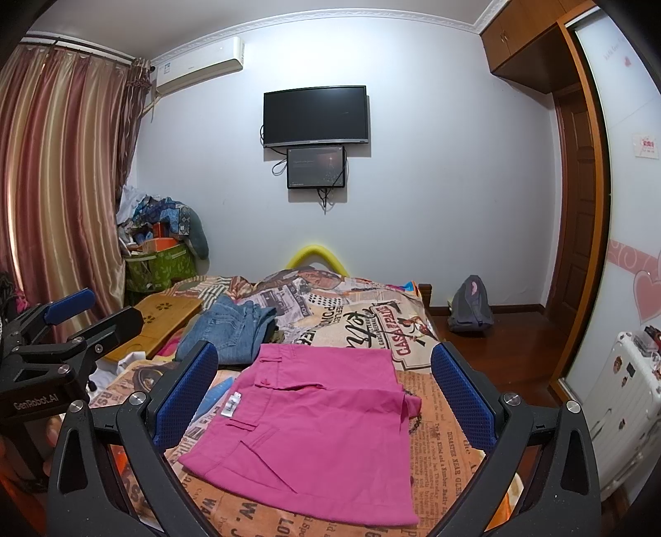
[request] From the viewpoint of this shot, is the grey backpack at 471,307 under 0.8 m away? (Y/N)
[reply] N
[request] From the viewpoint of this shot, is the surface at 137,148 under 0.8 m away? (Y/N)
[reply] N
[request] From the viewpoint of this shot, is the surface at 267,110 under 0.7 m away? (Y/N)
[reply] N
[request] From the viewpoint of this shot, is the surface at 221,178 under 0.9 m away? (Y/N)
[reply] N
